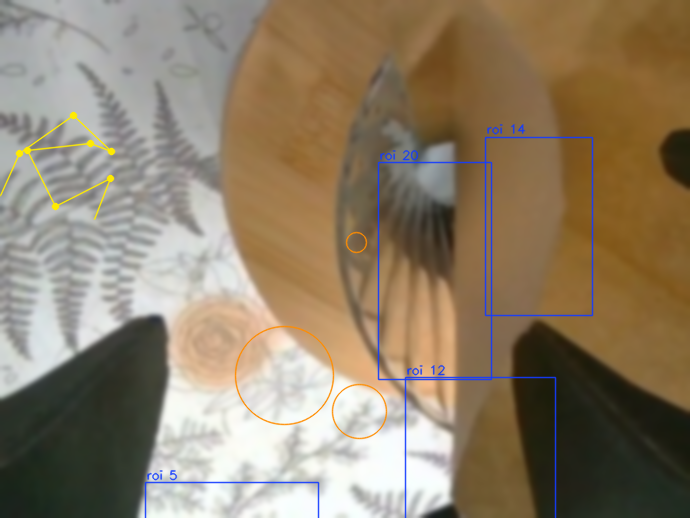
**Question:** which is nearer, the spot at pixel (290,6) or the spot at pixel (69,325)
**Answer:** The spot at pixel (290,6)

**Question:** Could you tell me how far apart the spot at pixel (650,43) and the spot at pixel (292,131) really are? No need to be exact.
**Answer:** 7 centimeters

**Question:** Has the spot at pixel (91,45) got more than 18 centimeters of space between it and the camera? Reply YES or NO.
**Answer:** YES

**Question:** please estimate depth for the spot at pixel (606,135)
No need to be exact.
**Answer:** 17 centimeters

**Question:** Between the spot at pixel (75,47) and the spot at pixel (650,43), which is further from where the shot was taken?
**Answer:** The spot at pixel (75,47)

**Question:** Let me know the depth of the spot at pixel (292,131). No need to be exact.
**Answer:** 18 centimeters

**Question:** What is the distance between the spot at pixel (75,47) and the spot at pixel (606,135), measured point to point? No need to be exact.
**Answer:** 20 centimeters

